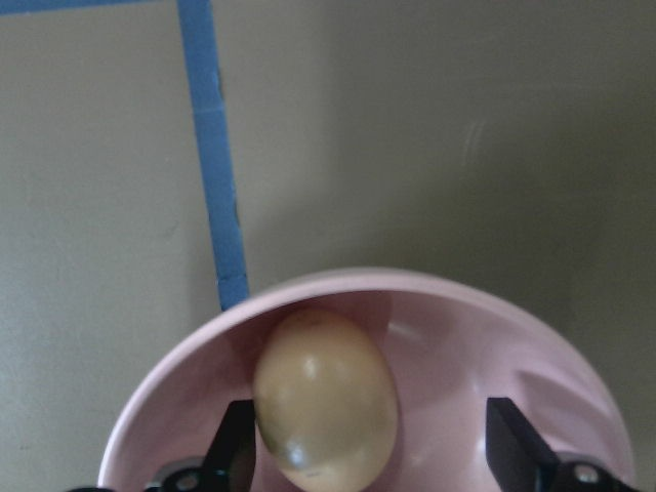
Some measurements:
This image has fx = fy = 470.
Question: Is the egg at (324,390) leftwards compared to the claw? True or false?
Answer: True.

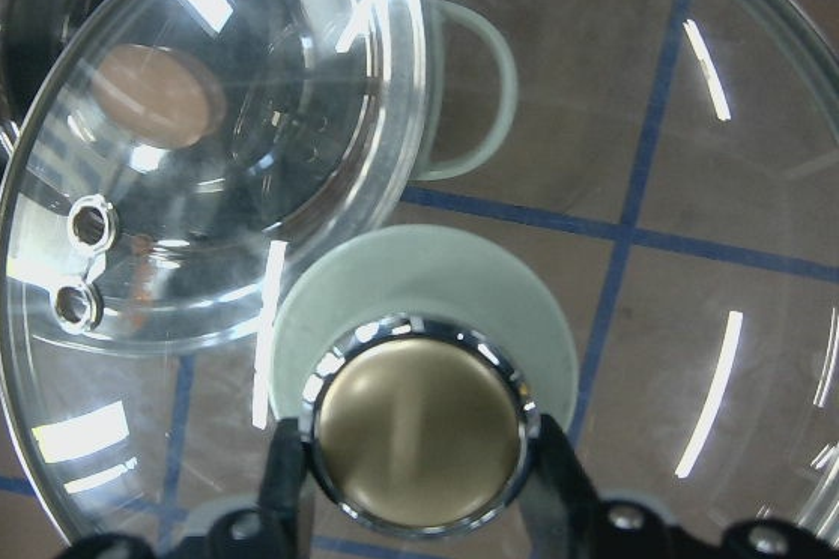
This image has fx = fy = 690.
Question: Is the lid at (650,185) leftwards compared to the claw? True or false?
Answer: False.

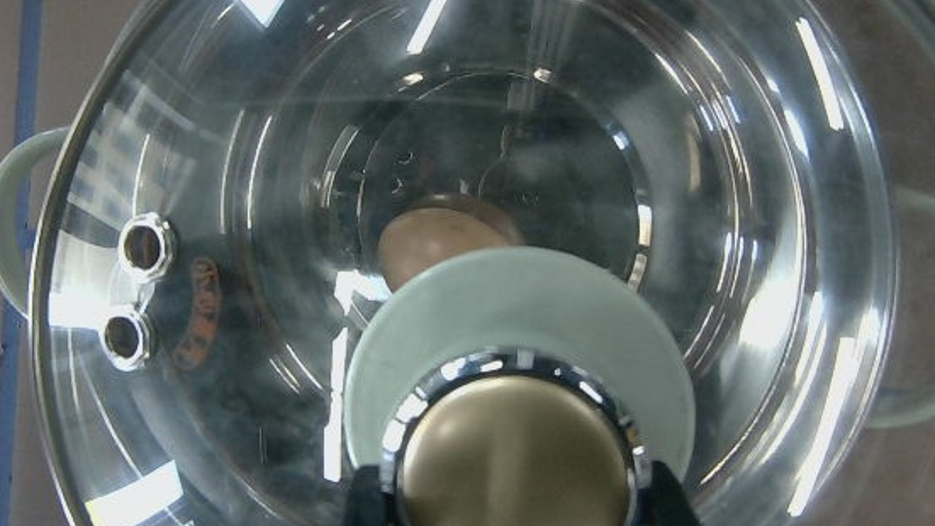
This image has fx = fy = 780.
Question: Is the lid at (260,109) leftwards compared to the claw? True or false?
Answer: True.

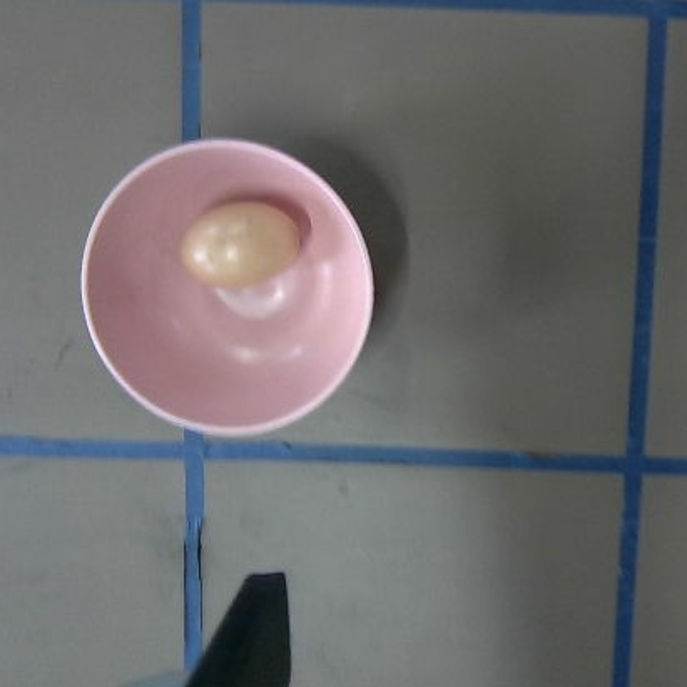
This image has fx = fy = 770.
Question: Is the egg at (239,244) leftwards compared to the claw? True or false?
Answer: True.

